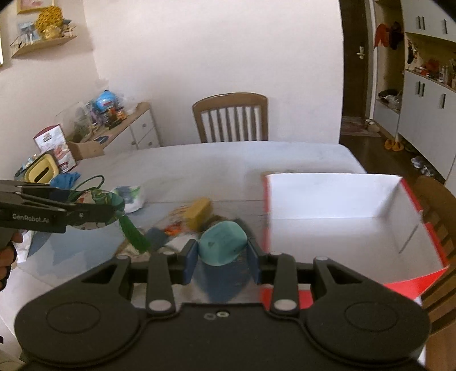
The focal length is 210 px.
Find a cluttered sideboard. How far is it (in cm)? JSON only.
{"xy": [113, 125], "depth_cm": 106.4}
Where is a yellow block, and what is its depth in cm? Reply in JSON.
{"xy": [199, 213], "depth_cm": 42.1}
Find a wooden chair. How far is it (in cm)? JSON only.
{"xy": [231, 120], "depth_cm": 130.1}
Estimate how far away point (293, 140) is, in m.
1.38
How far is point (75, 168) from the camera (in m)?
0.80
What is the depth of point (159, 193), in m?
0.55
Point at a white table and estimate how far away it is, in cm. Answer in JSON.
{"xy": [199, 165], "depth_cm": 62.7}
